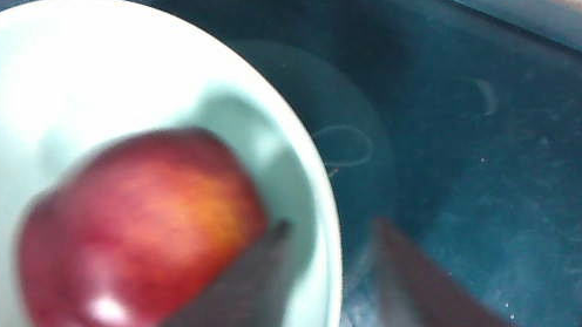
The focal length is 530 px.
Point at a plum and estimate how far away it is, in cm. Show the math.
Position in the image: (139, 234)
Opposite edges: (30, 317), (235, 159)
Size in the image = √((235 - 30)² + (317 - 159)²) = 259 px
Real size ≈ 5.7 cm
Distance = focal length × real size / size in the image = 530 × 5.7 / 259 = 11.7 cm
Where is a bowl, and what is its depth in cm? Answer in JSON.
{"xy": [15, 65], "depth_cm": 12.6}
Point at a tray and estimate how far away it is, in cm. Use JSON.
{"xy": [473, 124], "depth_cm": 15.6}
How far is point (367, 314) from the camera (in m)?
0.163
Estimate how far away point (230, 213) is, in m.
0.119
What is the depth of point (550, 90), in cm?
15.1
